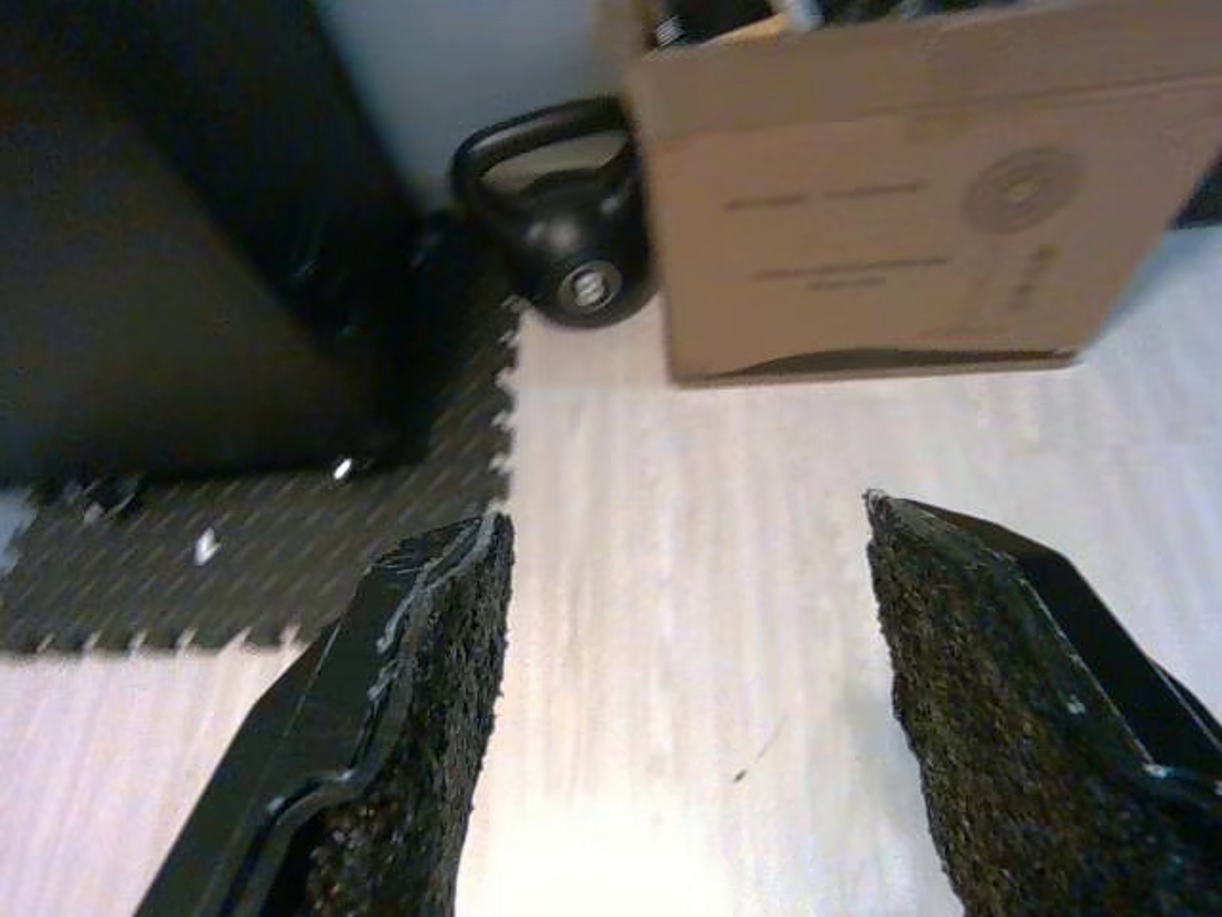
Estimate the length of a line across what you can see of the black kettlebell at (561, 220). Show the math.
True size ≈ 24.5 cm
Edge pixels: (526, 115), (597, 327)
Size in pixels = sqrt((597 - 526)^2 + (327 - 115)^2) = 224 px
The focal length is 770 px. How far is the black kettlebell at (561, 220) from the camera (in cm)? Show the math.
Distance from the camera = focal length * true size / size in pixels = 770 * 24.5 / 224 = 84.2 cm
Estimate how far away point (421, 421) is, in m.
0.867
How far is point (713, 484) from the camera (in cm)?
79.5
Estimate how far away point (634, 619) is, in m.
0.741
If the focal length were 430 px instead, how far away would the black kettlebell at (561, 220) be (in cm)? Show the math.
Distance from the camera = focal length * true size / size in pixels = 430 * 24.5 / 224 = 47.0 cm
